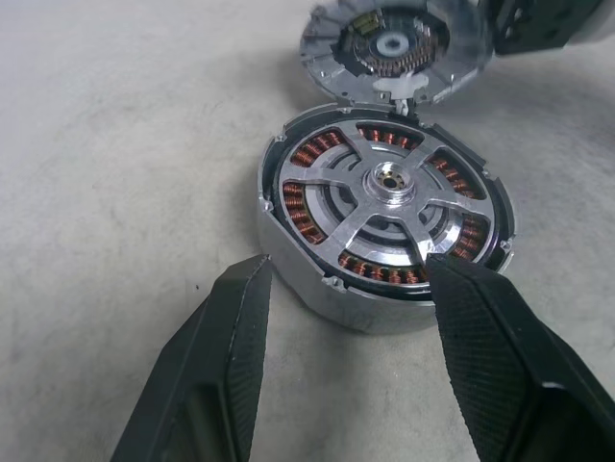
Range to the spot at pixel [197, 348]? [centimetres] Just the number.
6.9
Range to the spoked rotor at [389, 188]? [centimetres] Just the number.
11.9
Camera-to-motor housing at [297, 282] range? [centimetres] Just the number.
11.3
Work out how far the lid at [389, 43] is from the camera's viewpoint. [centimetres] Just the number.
16.2
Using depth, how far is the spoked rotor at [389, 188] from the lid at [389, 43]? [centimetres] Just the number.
8.0
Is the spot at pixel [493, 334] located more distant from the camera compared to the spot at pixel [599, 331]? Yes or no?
no
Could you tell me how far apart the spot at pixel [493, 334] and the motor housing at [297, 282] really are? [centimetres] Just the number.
5.9
